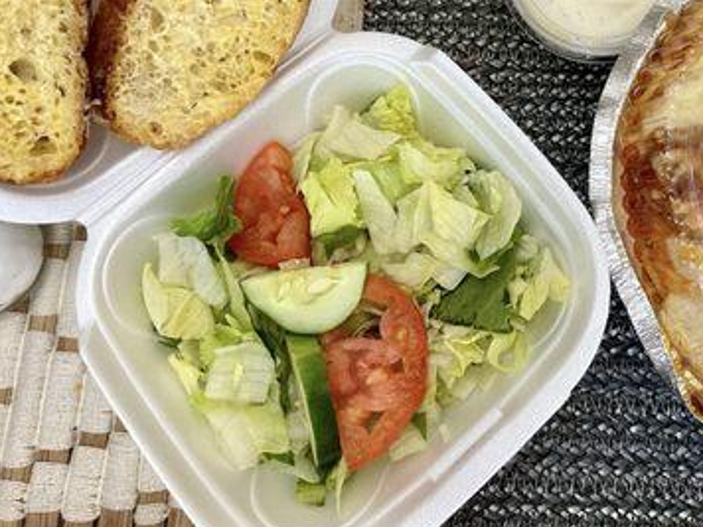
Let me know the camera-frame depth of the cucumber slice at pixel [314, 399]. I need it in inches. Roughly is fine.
Its depth is about 18 in.

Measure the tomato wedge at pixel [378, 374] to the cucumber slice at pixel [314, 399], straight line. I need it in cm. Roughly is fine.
My estimate is 2 cm.

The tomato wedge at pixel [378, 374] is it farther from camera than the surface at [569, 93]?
no

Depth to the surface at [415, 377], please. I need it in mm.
That's 457 mm.

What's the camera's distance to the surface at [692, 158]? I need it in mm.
467 mm.

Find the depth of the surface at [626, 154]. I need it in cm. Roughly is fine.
48 cm, roughly.

